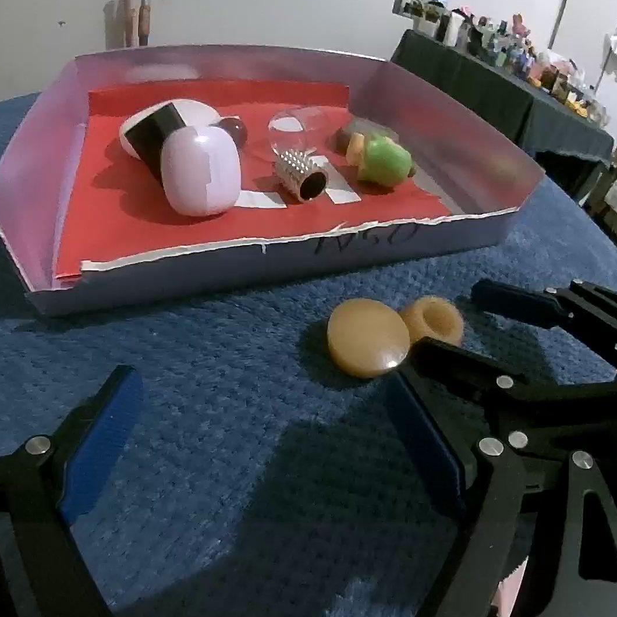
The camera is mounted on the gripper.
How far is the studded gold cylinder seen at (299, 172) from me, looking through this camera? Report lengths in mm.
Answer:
214mm
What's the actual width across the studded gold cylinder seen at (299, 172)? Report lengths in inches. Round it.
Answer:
1in
